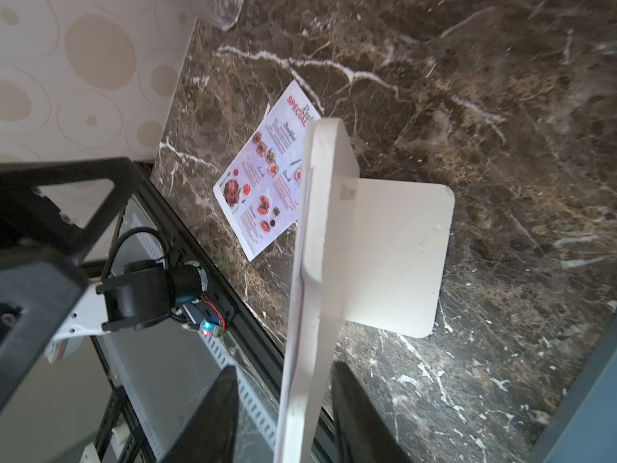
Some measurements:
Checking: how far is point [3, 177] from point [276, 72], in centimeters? Around 31 cm, point to point.
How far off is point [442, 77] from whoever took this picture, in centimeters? It's roughly 26 cm from the lens.
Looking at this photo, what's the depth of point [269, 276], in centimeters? It's 38 cm away.
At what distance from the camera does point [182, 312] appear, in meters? It's roughly 0.49 m from the lens.
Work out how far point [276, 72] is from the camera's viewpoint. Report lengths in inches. Estimated at 14 in.
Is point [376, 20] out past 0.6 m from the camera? No.
